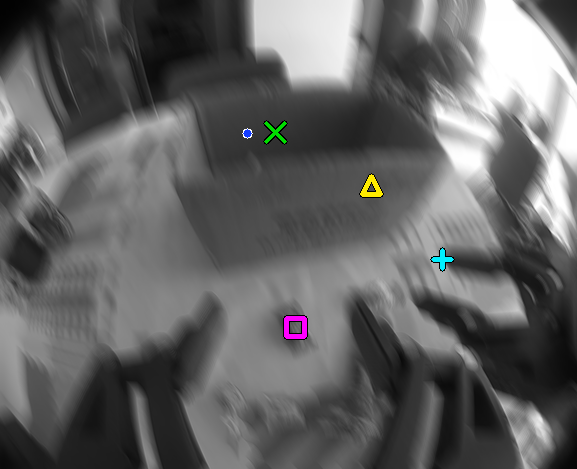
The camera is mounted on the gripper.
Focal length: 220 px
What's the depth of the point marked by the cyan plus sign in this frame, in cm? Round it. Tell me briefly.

The camera is 26 cm from the point marked by the cyan plus sign.

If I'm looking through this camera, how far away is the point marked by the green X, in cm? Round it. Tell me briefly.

It's 25 cm away.

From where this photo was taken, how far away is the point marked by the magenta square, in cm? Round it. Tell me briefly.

Maybe 21 cm.

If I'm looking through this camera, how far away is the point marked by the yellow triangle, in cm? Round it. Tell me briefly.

I'd say 16 cm.

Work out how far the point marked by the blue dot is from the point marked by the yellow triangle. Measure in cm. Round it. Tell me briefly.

Approximately 17 cm.

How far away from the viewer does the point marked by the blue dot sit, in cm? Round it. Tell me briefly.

Somewhere near 24 cm.

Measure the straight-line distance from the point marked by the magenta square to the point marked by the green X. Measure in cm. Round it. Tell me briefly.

About 23 cm apart.

